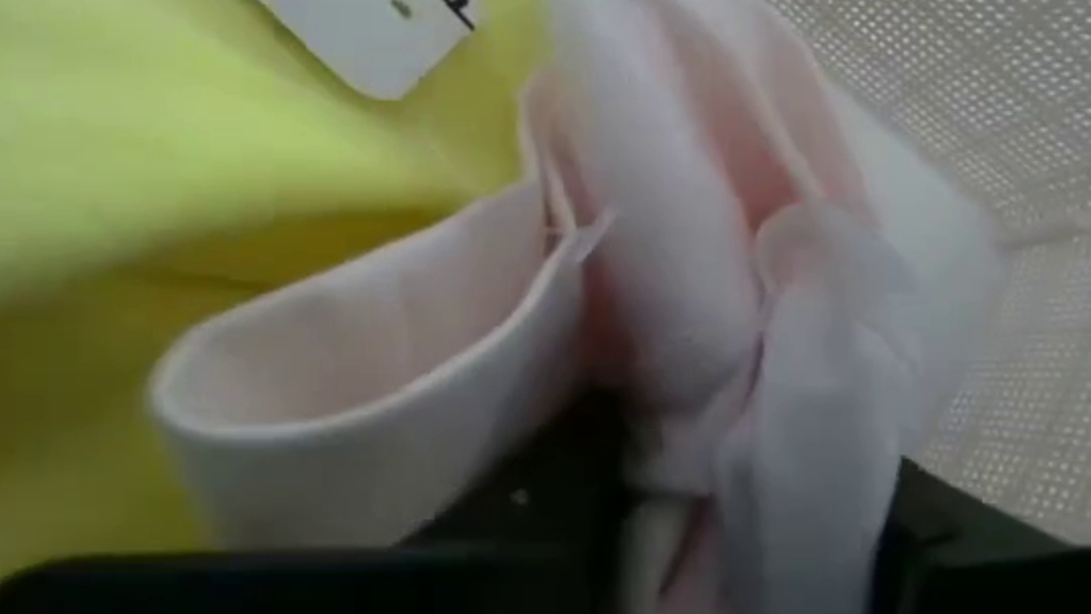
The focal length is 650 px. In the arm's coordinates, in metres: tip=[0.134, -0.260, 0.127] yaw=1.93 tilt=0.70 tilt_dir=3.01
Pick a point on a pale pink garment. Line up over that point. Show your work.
Pale pink garment: pixel (729, 282)
Spot straight below the gripper: (702, 416)
Offset right in the picture: about -0.008 m (measured in the arm's xy plane; from this camera angle, the point appears right of the landing spot)
Offset up in the picture: about 0.016 m
Picture right, in the arm's axes = (cos(yaw), sin(yaw)) = (cos(1.93), sin(1.93)) = (-0.352, 0.936)
Picture up, in the arm's axes = (-sin(yaw), cos(yaw)) = (-0.936, -0.352)
Move = offset right * picture right + offset up * picture up = -0.008 * (-0.352, 0.936) + 0.016 * (-0.936, -0.352) = (-0.012, -0.013) m
Goal = tip + move = (0.134, -0.260) + (-0.012, -0.013) = (0.122, -0.273) m
Length of the move = sqrt((-0.012)^2 + (-0.013)^2) = 0.018 m
Lined up already (within 0.02 m)? 0.018 < 0.02, so yes
